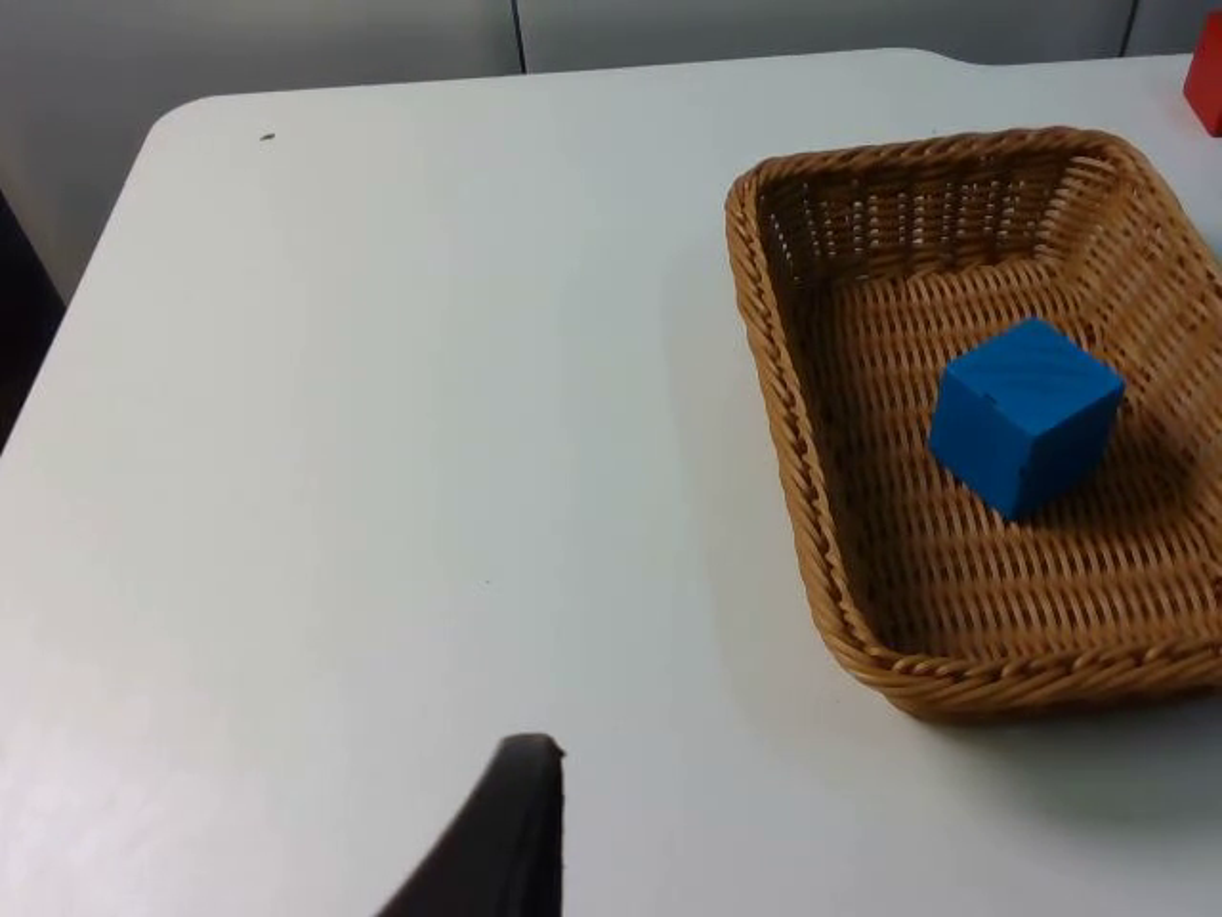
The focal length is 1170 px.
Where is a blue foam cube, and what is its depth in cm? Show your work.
Pixel: (1024, 411)
Edges: (964, 483), (1079, 347)
Span in the image = sqrt((1079 - 964)**2 + (483 - 347)**2) = 178 px
Real span ~ 7.0 cm
Distance = focal length * real span / span in the image = 1170 * 7.0 / 178 = 46.0 cm
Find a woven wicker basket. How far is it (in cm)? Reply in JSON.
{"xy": [881, 258], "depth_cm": 59.1}
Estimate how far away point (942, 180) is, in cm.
56.9
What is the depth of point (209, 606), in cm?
49.9
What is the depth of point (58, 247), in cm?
94.7
